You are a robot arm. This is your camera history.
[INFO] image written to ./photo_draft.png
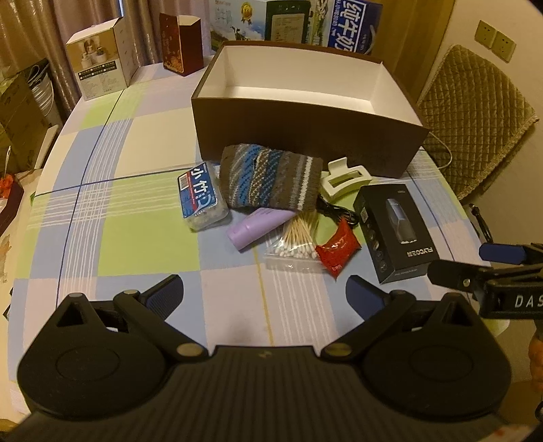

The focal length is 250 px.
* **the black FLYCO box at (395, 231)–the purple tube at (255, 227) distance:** 17.4 centimeters
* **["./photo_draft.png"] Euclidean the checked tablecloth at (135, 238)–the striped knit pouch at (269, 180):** 19.7 centimeters
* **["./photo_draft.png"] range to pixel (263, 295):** 28.2 centimeters
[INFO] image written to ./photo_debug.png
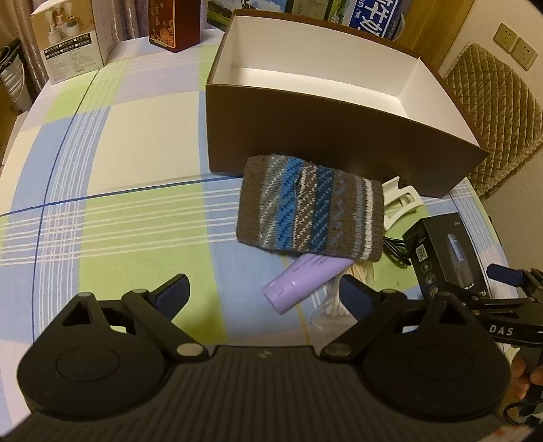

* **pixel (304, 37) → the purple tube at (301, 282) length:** 37.0 centimeters
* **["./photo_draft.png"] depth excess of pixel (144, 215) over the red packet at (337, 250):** 5.3 centimeters
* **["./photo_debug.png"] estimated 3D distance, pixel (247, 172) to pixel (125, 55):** 43.9 centimeters
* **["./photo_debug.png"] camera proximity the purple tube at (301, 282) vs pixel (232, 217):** the purple tube at (301, 282)
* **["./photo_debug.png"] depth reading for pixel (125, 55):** 39.7 centimeters
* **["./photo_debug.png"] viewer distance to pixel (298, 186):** 22.9 centimeters
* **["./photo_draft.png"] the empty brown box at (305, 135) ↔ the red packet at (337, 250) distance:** 16.2 centimeters
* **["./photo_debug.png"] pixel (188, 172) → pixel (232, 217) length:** 7.8 centimeters
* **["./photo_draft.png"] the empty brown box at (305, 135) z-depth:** 33.6 centimeters
